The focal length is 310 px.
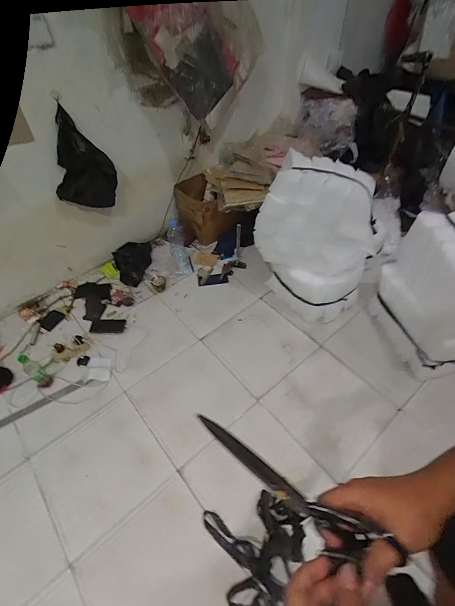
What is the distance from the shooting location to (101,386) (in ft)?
4.252

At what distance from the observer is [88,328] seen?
150.3 centimetres

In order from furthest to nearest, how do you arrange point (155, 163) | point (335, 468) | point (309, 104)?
1. point (309, 104)
2. point (155, 163)
3. point (335, 468)

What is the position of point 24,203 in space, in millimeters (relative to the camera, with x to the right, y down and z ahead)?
(-882, -433, 1354)

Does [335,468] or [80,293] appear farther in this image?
[80,293]

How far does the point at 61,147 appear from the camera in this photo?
4.299ft

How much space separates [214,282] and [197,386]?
2.019 ft

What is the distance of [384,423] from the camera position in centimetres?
122.1

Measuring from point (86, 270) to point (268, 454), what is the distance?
1.319 m

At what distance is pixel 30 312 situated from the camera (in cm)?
155.6

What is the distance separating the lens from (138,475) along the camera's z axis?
110.5 centimetres

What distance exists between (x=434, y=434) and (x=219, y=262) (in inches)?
49.46

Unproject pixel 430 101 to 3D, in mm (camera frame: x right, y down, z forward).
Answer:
(1269, -1257, 1945)

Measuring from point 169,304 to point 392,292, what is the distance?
105.9 cm

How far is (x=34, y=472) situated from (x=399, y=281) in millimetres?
1604

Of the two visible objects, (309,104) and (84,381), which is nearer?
(84,381)

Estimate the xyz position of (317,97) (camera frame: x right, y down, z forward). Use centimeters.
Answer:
(51.4, -117.7, 178.0)

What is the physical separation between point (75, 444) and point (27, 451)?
0.574 feet

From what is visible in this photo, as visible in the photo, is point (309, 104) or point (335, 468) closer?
point (335, 468)

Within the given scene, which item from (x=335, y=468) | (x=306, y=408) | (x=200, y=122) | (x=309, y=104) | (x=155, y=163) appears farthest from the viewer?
(x=309, y=104)

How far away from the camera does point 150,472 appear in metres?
1.114

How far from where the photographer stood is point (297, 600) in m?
0.279

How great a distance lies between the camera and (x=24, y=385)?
1.307 m
